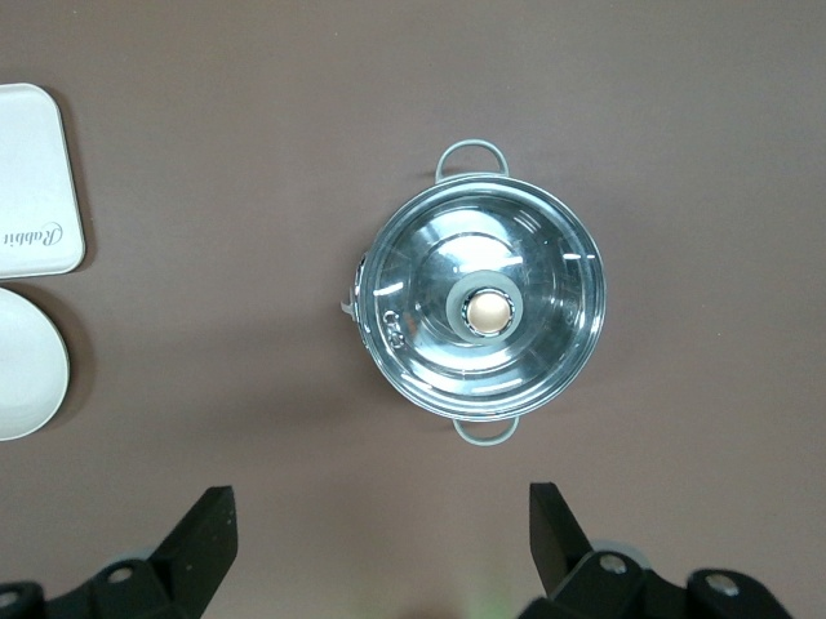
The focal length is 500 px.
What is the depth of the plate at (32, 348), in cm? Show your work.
Real size ~ 16.2 cm
Edges: (34, 306), (34, 431)
Size in the image = 431 - 306 = 125 px
Distance = focal length * real size / size in the image = 500 * 16.2 / 125 = 64.8 cm
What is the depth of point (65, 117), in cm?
58.5
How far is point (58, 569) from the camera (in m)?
0.682
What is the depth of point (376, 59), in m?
0.573
